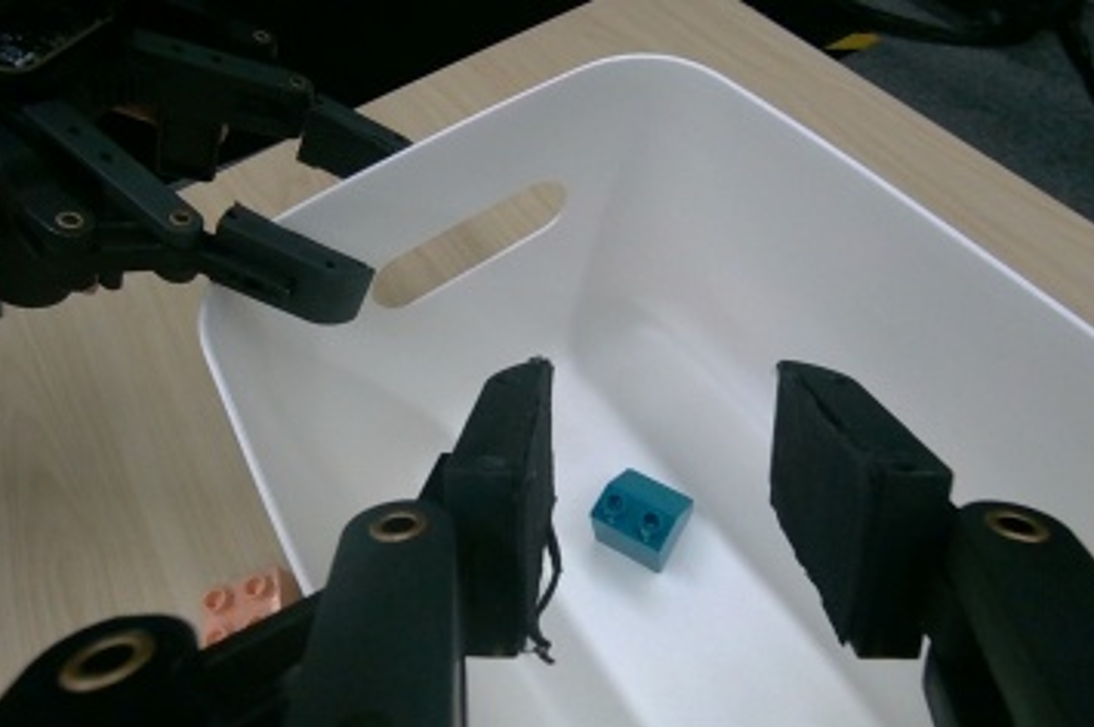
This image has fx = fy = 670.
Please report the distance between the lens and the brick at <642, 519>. Roughly 0.261 m from the viewpoint.
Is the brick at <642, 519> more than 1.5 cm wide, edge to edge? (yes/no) yes
